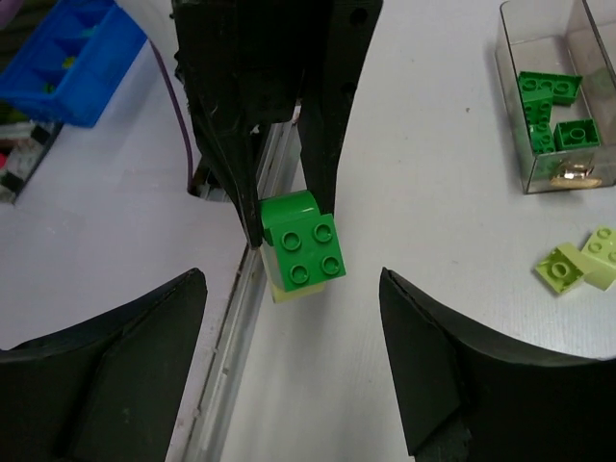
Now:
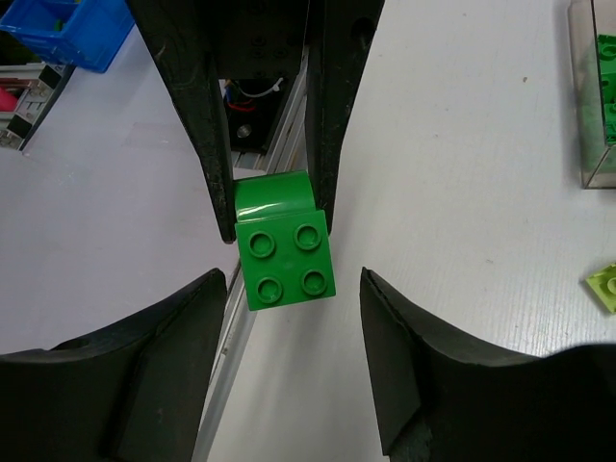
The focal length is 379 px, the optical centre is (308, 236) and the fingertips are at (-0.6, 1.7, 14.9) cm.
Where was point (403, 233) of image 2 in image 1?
[381, 244]
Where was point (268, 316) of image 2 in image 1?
[263, 332]
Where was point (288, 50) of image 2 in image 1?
[286, 103]
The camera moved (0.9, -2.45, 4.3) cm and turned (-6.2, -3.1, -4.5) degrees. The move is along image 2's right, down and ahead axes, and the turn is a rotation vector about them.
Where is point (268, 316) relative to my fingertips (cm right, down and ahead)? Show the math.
Same point in image 1: (263, 332)
Lens distortion: small
Corrected for the turn = (263, 332) rotated by (6.2, 3.1, 4.5) degrees = (279, 286)
Parallax in y = 286 - 316 = -30 px
Pixels from centre = 286 - 236 = 50 px
Depth = (focal length * move down - pixels from centre * move ahead) / parallax = (379 * (-2.45) - 50 * 4.3) / (-30) = (-928.55 - 215) / (-30) = -1143.55 / (-30) = 38.1 cm
Right of the camera = (x - centre x) * depth / focal length = (268 - 308) * 38.1 / 379 = -4.0 cm
Down from the camera = (y - centre y) * depth / focal length = (316 - 236) * 38.1 / 379 = 8.0 cm
Offset = (right, down, depth) - fingertips = (-4.0, 8.0, 38.1) - (-0.6, 1.7, 14.9) = (-3.4, 6.3, 23.2) cm
Would the fingertips close on that exact spot? no
